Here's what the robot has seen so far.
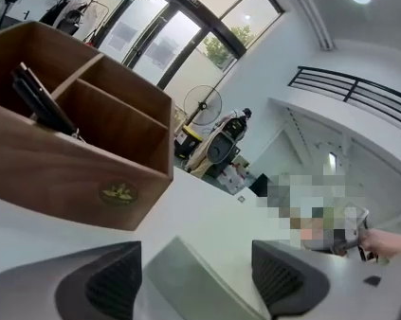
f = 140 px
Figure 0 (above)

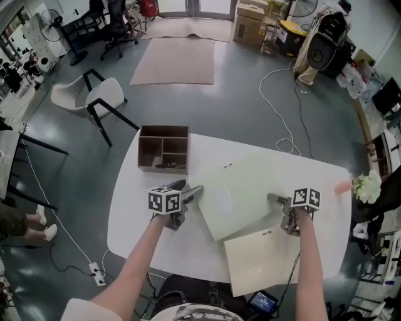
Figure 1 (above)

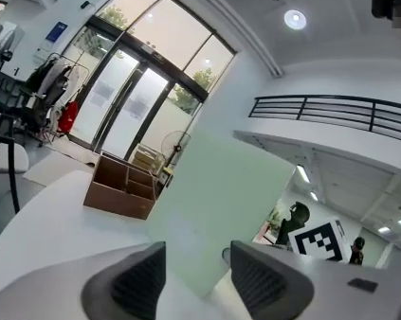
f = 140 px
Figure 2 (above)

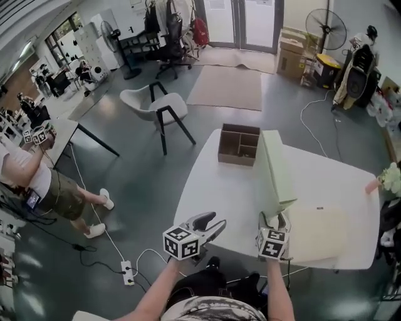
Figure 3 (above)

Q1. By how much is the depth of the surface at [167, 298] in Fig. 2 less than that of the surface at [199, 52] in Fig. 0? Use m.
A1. 2.41 m

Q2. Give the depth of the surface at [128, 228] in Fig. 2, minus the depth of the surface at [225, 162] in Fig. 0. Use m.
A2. -2.61 m

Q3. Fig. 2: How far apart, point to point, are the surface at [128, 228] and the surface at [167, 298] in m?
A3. roughly 0.20 m

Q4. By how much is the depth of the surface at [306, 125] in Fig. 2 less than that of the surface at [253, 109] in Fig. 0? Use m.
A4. 0.87 m

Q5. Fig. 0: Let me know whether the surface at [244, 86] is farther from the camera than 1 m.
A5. yes

